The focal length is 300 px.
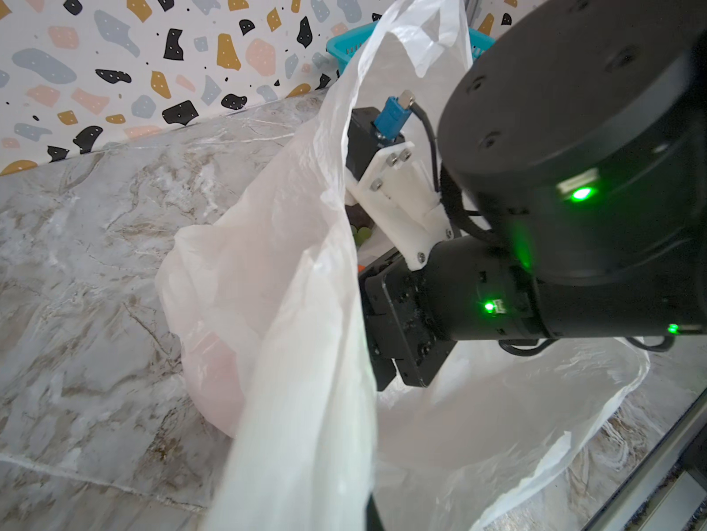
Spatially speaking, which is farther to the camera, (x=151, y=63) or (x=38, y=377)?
(x=151, y=63)

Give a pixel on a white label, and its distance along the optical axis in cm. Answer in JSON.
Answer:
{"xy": [578, 177], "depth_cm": 6.7}

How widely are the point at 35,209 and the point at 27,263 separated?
0.090 m

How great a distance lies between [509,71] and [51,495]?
0.417m

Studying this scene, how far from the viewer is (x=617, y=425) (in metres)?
0.326

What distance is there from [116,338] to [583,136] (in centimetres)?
41.0

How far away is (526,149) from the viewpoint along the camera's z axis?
2.84 inches

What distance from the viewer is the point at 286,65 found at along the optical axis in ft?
1.939

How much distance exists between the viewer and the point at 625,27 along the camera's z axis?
0.071m

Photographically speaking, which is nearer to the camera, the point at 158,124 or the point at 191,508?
the point at 191,508

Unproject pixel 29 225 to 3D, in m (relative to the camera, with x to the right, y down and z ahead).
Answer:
(-0.436, -0.051, 0.381)

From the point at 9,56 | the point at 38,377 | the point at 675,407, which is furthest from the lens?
the point at 9,56

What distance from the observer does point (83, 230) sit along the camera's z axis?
1.262 ft

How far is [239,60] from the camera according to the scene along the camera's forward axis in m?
0.537

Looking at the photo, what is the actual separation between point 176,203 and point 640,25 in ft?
1.576

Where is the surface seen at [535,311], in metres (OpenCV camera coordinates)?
(0.080, 0.019, 0.135)

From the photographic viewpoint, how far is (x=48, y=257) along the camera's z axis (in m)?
0.358

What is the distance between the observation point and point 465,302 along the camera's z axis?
0.151 meters
